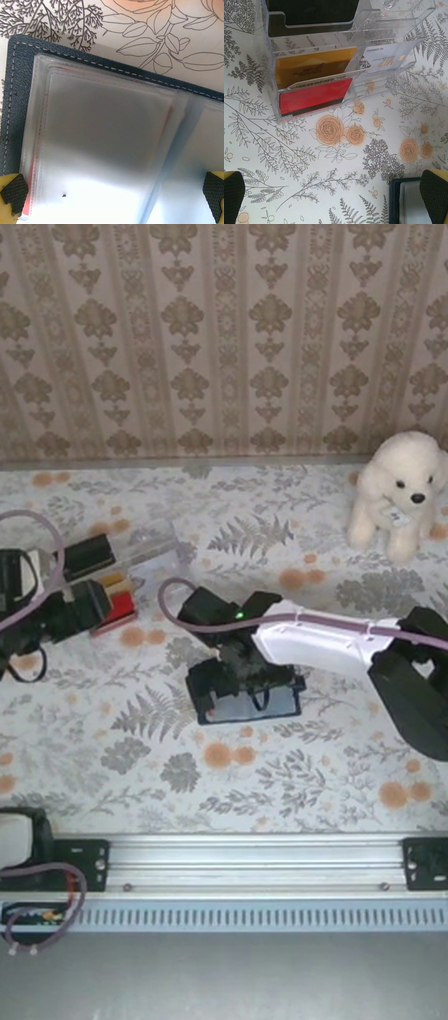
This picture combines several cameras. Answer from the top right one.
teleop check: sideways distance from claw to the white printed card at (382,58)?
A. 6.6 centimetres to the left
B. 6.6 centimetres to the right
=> B
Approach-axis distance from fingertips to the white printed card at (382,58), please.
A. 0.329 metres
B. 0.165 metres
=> B
